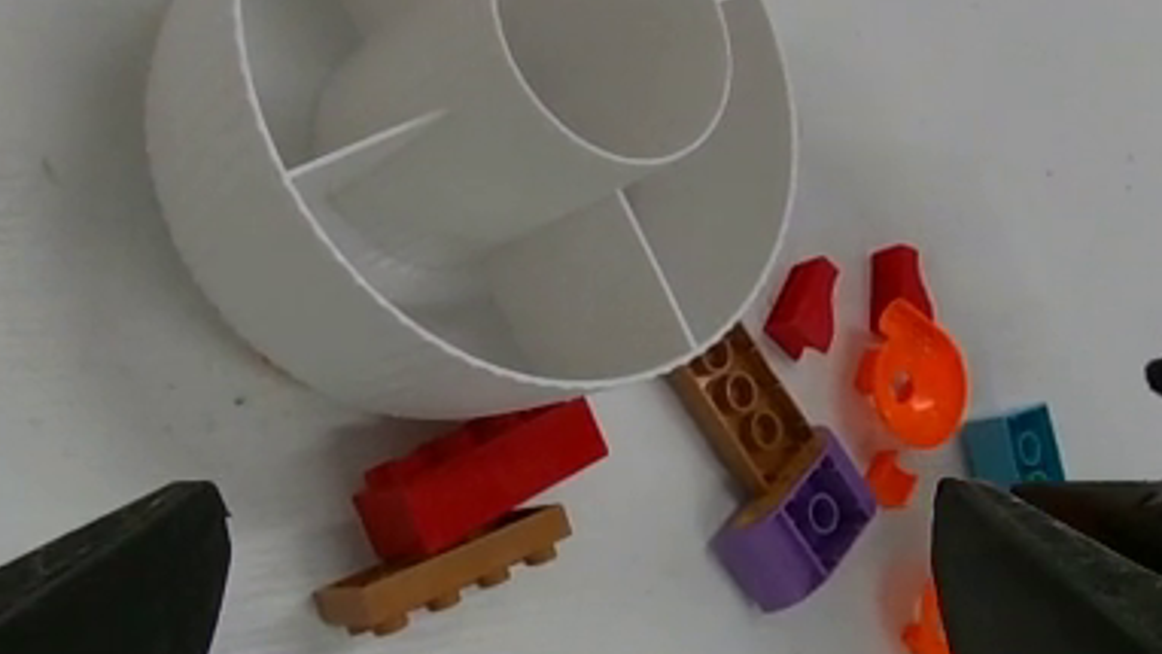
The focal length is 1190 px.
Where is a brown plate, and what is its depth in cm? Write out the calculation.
Location: (442, 570)
Edge pixels: (327, 622), (570, 525)
Span in the image = √((570 - 327)² + (622 - 525)²) = 262 px
Real span ≈ 6.9 cm
Depth = focal length · real span / span in the image = 1190 · 6.9 / 262 = 31.3 cm
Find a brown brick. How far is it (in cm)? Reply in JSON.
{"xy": [740, 412], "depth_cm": 39.6}
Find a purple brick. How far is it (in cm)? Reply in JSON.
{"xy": [795, 524], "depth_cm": 39.7}
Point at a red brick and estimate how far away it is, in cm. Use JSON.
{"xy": [479, 476], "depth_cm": 31.4}
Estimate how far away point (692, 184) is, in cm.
32.5
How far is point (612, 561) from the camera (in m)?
0.371
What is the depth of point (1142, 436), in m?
0.557
